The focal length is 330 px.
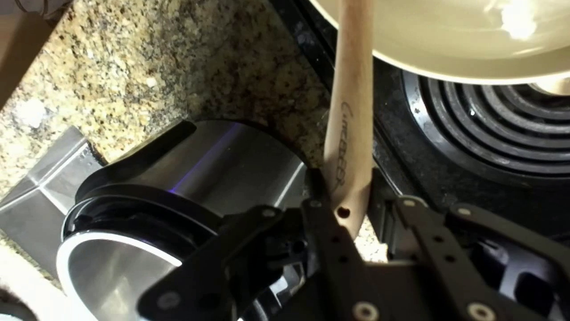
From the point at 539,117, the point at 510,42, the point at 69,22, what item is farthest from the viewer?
the point at 69,22

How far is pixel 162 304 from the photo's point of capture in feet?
0.26

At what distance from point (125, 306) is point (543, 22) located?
1.453 ft

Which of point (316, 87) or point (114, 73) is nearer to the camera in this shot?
point (316, 87)

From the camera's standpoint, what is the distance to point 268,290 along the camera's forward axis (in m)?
0.25

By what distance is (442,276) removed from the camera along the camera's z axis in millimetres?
81

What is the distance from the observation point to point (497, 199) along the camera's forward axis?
0.989 ft

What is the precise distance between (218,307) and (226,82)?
1.114ft

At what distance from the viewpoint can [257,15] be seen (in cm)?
34.2

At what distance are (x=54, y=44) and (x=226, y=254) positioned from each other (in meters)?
0.49

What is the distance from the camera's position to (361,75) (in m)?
0.16

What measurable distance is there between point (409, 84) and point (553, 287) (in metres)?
0.21

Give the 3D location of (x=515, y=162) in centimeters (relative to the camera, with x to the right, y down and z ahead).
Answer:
(18.8, 0.1, 27.0)

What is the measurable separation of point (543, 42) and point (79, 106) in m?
0.55

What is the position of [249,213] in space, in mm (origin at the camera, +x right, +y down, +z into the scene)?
(-14, 20, 124)

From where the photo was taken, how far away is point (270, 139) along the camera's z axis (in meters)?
0.36

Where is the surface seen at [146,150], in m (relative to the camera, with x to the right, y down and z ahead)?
(-0.128, -0.010, 0.298)

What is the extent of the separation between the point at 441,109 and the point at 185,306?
0.829 ft

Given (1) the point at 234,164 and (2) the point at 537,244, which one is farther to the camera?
(1) the point at 234,164

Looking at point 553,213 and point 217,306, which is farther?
point 553,213

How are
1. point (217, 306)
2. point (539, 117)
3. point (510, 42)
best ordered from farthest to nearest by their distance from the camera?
point (539, 117) → point (510, 42) → point (217, 306)

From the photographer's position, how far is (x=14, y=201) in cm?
84.5

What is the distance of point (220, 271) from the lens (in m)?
0.09
